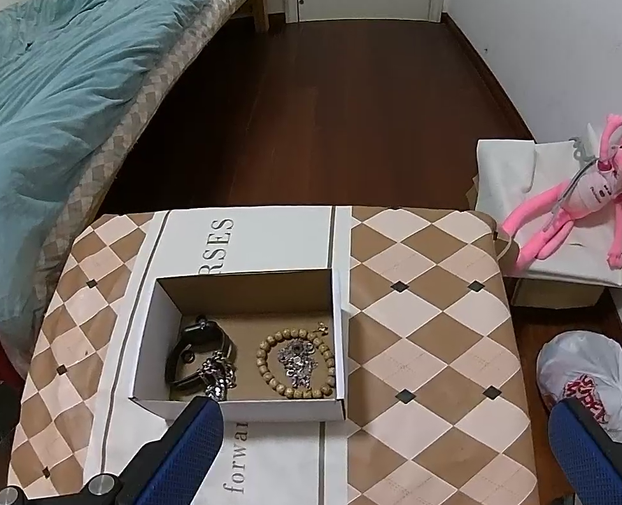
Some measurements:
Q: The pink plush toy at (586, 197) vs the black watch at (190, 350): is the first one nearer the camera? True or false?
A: false
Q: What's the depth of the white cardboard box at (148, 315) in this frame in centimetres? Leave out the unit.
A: 33.7
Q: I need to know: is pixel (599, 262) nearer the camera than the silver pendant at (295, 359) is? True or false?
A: false
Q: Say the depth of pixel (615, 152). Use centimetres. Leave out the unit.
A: 61.1
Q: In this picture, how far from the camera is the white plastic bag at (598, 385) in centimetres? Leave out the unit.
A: 54.1
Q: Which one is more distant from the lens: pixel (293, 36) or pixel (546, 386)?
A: pixel (293, 36)
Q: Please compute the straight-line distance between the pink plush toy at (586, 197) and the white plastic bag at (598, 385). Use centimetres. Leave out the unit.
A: 40.4
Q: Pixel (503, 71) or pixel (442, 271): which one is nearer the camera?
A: pixel (442, 271)
